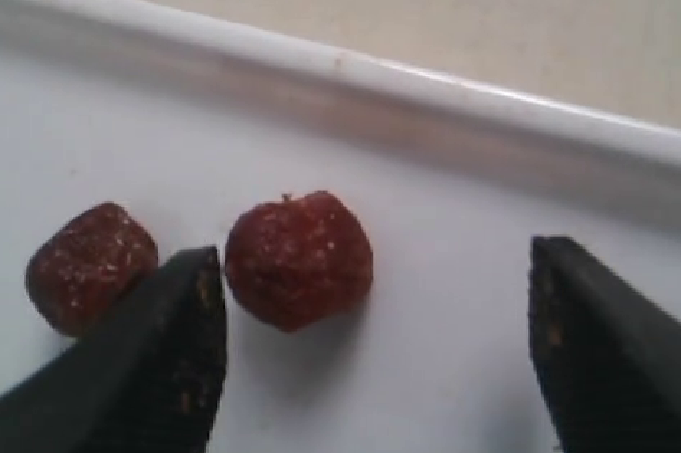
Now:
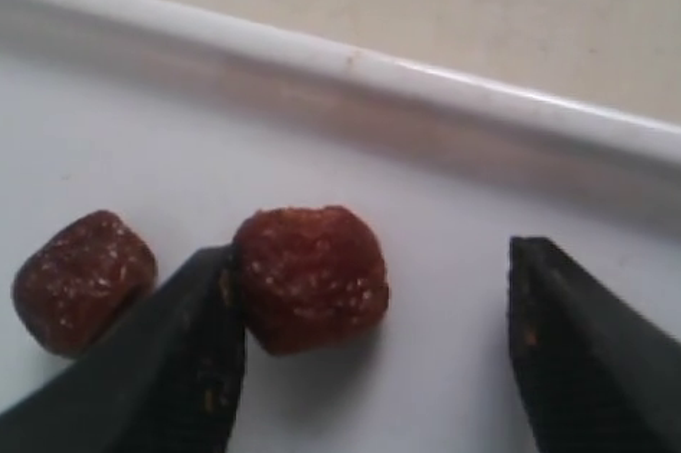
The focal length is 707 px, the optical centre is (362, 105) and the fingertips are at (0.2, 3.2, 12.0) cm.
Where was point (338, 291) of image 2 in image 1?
[329, 273]
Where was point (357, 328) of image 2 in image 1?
[346, 307]
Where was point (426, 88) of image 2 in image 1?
[407, 87]
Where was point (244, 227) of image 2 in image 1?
[240, 216]
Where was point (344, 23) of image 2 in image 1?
[333, 27]
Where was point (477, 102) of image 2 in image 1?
[455, 100]
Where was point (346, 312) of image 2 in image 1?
[335, 292]
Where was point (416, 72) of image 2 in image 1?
[399, 72]
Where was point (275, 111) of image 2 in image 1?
[268, 110]
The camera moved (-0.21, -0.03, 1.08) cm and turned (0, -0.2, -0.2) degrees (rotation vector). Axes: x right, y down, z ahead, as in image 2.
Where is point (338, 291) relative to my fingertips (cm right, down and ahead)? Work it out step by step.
Same point in image 1: (329, 273)
Lens distortion: small
Without the rotation = (329, 273) rotated by (0, 0.2, 0.2) degrees = (331, 273)
Shift in y = 273 − 291 = -18 px
Pixels from centre = 273 − 105 = 168 px
Depth = (focal length × move down − pixels from centre × move ahead) ÷ shift = (707 × (-0.03) − 168 × 1.08) ÷ (-18) = (-21.21 − 181.44) ÷ (-18) = -202.65 ÷ (-18) = 11.3 cm
Right of the camera = (x − centre x) × depth ÷ focal length = (338 − 362) × 11.3 ÷ 707 = -0.4 cm
Down from the camera = (y − centre y) × depth ÷ focal length = (291 − 105) × 11.3 ÷ 707 = 3.0 cm
From the fingertips = (right, down, depth) − fingertips = (-0.4, 3.0, 11.3) − (0.2, 3.2, 12.0) = (-0.6, -0.2, -0.7) cm
Would the fingertips close on that exact spot? yes
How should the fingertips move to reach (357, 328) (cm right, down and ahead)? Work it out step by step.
Same point in image 1: (346, 307)
Lens distortion: small
Without the rotation = (346, 307) rotated by (0, 0.2, 0.2) degrees = (348, 307)
Shift in y = 307 − 328 = -21 px
Pixels from centre = 307 − 105 = 202 px
Depth = (focal length × move down − pixels from centre × move ahead) ÷ shift = (707 × (-0.03) − 202 × 1.08) ÷ (-21) = (-21.21 − 218.16) ÷ (-21) = -239.37 ÷ (-21) = 11.4 cm
Right of the camera = (x − centre x) × depth ÷ focal length = (357 − 362) × 11.4 ÷ 707 = -0.1 cm
Down from the camera = (y − centre y) × depth ÷ focal length = (328 − 105) × 11.4 ÷ 707 = 3.6 cm
From the fingertips = (right, down, depth) − fingertips = (-0.1, 3.6, 11.4) − (0.2, 3.2, 12.0) = (-0.3, 0.4, -0.6) cm
Would the fingertips close on that exact spot? yes
